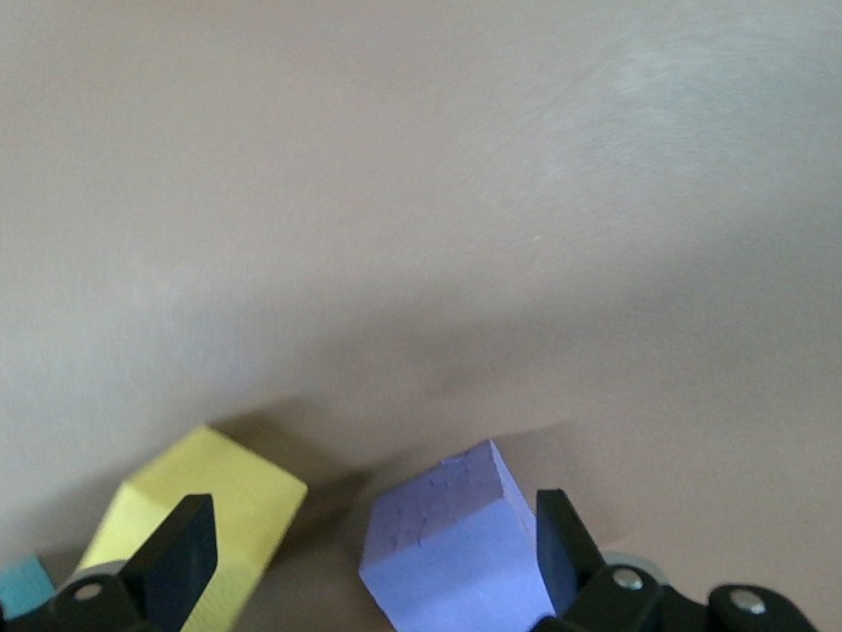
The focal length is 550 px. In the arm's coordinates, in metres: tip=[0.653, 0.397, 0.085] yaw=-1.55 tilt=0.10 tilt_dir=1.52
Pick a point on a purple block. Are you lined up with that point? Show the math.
Purple block: at (452, 552)
Going straight down, the gripper lands at: (406, 408)
Error right in the image ≈ 0.022 m
Error up in the image ≈ -0.034 m
Image right, in the arm's axes = (cos(yaw), sin(yaw)) = (cos(-1.55), sin(-1.55)) = (0.021, -1.000)
Image up, in the arm's axes = (-sin(yaw), cos(yaw)) = (1.000, 0.021)
Move = error right · image right + error up · image up = 0.022 · (0.021, -1.000) + (-0.034) · (1.000, 0.021) = (-0.034, -0.023) m
New position = tip + move = (0.653, 0.397) + (-0.034, -0.023) = (0.619, 0.374) m
Length of the move = √((-0.034)² + (-0.023)²) = 0.041 m
Lined up (within 0.02 m)? 0.041 ≥ 0.02, so no
